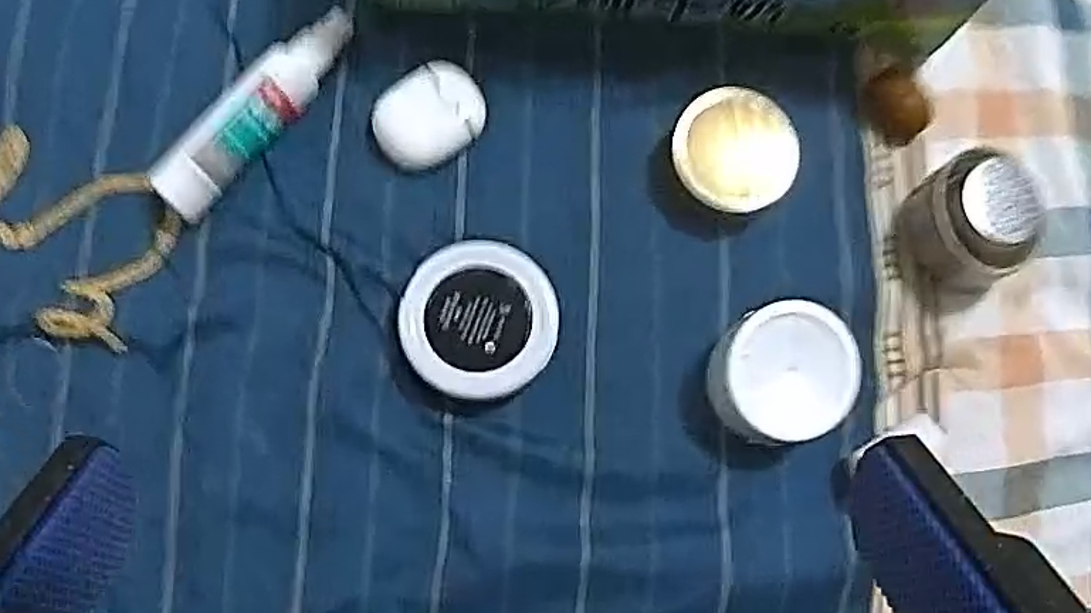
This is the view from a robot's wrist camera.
[request] If the robot picked up the white earbud case @ (x=430, y=114), which horizontal direction would it need to carry it to reach the silver-lidded jar @ (x=976, y=217)?
[reply] Right
[request] i want the white spray bottle @ (x=253, y=114) where the white-lidded jar @ (x=788, y=369) is. how far left/right, up/down and forward/back in camera terms? (in inches)
[reply] Right: 10.0 inches, down: 4.7 inches and back: 1.5 inches
[request] Which side of the image would the white spray bottle move toward on its way to the black-and-white round jar @ (x=480, y=319), the left or the right?
[reply] Right
[request] When the white spray bottle is moved to the gold-lidded tin @ (x=738, y=146), does it go right or left in the photo?
[reply] Right
[request] In the image, is the black-and-white round jar @ (x=480, y=319) down or up with respect to the silver-lidded jar @ (x=976, y=217)?
[reply] Down
